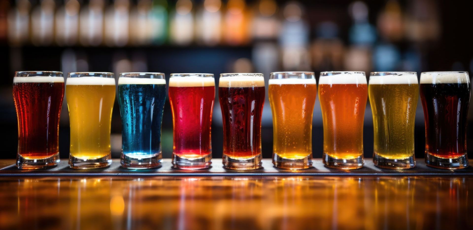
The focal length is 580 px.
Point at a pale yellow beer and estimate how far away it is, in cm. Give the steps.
Pixel: (393, 116)
Endpoints: (392, 73), (394, 166)
Size in the image = √((394 − 392)² + (166 − 73)²) = 93 px
Actual size ≈ 12.2 cm
Depth = focal length × actual size ÷ size in the image = 580 × 12.2 ÷ 93 = 76.1 cm
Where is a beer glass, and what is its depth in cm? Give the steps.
Pixel: (38, 117)
Endpoints: (37, 167), (39, 71)
Size in the image = √((39 − 37)² + (167 − 71)²) = 96 px
Actual size ≈ 12.6 cm
Depth = focal length × actual size ÷ size in the image = 580 × 12.6 ÷ 96 = 76.1 cm
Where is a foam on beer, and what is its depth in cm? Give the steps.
Pixel: (38, 79)
Endpoints: (13, 79), (63, 79)
Size in the image = 63 − 13 = 50 px
Actual size ≈ 6.5 cm
Depth = focal length × actual size ÷ size in the image = 580 × 6.5 ÷ 50 = 75.4 cm
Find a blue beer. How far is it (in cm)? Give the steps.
Pixel: (141, 118)
Endpoints: (141, 167), (142, 73)
Size in the image = √((142 − 141)² + (167 − 73)²) = 94 px
Actual size ≈ 12.4 cm
Depth = focal length × actual size ÷ size in the image = 580 × 12.4 ÷ 94 = 76.5 cm
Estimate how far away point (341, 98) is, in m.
0.75
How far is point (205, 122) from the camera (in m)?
0.77
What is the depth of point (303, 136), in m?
0.76
